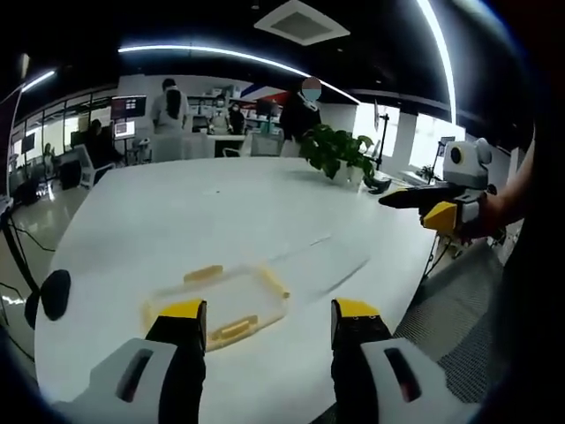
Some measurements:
Q: what depth is the point at column 141, row 93 at
A: ~329cm.
Q: Calculate the distance from the point at column 308, row 193 to the point at column 328, row 162.
A: ~25cm.
Q: ok so the point at column 328, row 94 and the point at column 390, row 149, which one is further away from the camera in this shot
A: The point at column 328, row 94.
Q: Give me the direct distance from the point at column 385, row 330 to the point at column 326, row 104.
A: ~776cm.
Q: Estimate the distance from the camera to the point at column 328, row 162.
A: ~84cm.
Q: is the point at column 308, row 193 further away than 160cm from cam
Yes or no?
A: No.
Q: In terms of depth, which comes first from the camera: the point at column 326, row 104 or the point at column 385, row 330?
A: The point at column 385, row 330.
Q: Straight-line distance, the point at column 328, row 94 to the point at column 141, row 93?
A: ~621cm.
